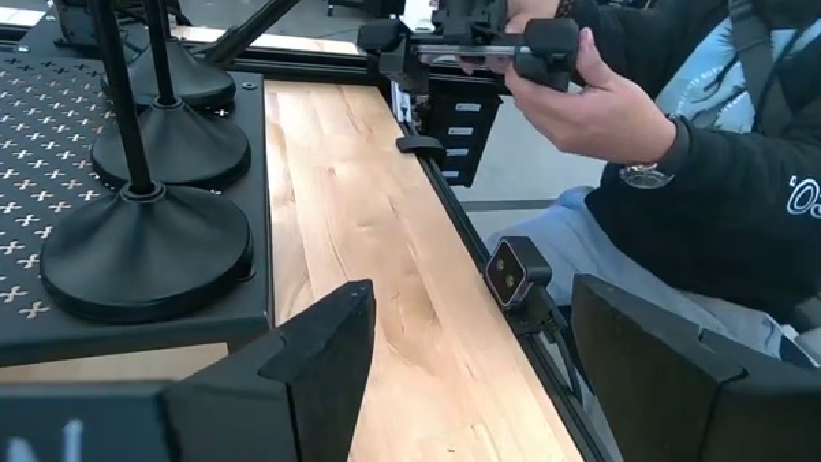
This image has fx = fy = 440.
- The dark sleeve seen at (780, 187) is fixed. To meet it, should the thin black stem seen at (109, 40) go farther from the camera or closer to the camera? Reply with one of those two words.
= farther
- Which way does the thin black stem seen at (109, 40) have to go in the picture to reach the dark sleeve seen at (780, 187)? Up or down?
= down
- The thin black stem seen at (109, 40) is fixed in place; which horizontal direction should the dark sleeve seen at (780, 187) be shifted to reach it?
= left
